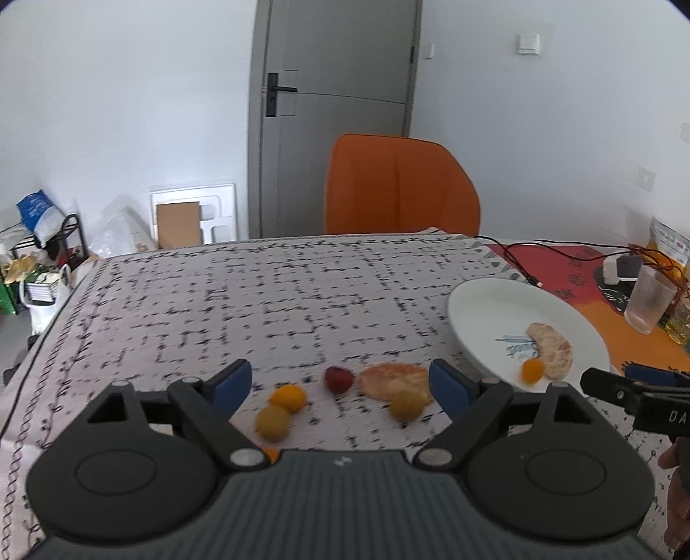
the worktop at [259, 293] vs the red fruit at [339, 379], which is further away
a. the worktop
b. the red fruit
a
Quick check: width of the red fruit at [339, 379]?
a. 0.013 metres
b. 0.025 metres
b
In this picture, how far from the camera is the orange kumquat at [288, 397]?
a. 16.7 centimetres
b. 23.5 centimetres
b
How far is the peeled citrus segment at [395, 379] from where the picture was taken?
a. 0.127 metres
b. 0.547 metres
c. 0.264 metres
c
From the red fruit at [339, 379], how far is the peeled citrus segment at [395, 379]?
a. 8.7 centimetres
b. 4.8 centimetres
b
